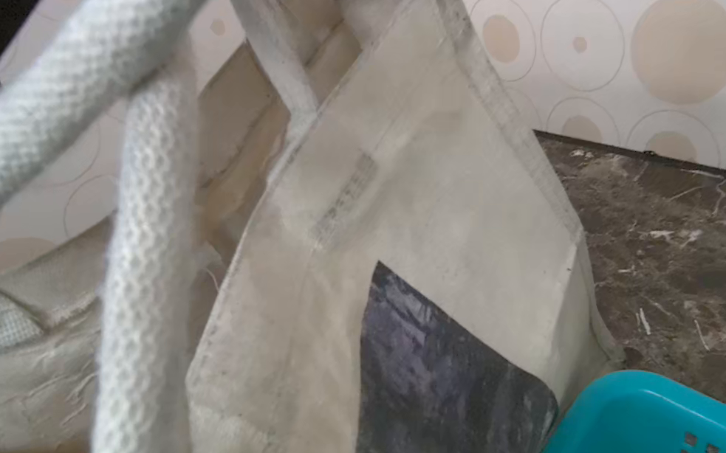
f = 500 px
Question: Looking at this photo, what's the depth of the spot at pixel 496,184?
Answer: 23.1 cm.

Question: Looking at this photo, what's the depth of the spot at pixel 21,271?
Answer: 20.5 cm.

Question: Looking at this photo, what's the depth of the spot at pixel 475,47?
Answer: 21.6 cm.

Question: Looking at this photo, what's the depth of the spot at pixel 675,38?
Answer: 46.8 cm.

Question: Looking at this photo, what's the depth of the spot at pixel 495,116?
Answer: 22.9 cm.

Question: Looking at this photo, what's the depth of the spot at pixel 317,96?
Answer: 18.2 cm.

